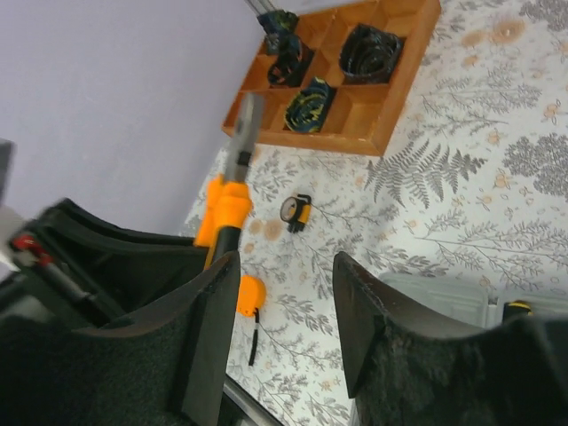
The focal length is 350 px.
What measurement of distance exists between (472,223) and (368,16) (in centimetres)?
39.9

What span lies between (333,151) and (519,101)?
0.253 meters

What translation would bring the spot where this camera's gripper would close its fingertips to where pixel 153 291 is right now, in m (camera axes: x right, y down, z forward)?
(-0.090, 0.032, 0.085)

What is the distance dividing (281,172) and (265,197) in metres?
0.052

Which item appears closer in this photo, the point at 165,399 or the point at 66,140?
the point at 165,399

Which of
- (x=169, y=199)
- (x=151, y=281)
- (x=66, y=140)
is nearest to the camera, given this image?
(x=151, y=281)

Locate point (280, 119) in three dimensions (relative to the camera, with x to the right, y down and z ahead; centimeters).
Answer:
(-1.3, -18.0, 64.2)

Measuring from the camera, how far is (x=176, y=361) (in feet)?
0.225

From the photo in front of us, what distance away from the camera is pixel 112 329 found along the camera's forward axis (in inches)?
2.67

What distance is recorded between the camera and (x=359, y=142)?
485 millimetres

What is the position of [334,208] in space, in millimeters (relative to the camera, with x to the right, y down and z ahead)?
(70, -13, 520)

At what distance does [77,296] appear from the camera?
201 mm

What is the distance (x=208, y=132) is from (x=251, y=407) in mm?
560

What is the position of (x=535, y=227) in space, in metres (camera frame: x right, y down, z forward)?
(0.260, 0.011, 0.359)

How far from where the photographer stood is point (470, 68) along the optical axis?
0.469m

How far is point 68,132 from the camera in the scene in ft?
1.955

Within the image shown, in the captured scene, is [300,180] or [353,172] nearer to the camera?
[353,172]

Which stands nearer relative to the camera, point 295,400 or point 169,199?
point 295,400

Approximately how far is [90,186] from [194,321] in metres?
0.660

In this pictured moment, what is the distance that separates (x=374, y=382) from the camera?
0.079 meters

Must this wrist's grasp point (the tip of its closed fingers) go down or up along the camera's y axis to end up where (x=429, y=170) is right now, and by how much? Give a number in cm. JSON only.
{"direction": "up", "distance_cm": 7.9}

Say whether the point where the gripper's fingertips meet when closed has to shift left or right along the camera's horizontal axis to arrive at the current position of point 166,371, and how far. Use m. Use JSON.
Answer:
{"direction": "left", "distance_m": 0.021}

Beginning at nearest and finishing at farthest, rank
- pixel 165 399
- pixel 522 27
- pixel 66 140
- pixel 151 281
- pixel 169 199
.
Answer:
pixel 165 399, pixel 151 281, pixel 522 27, pixel 66 140, pixel 169 199

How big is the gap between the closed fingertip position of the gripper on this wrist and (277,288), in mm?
390

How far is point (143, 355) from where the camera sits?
0.053 m

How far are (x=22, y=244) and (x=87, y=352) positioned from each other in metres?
0.186

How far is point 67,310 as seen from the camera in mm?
196
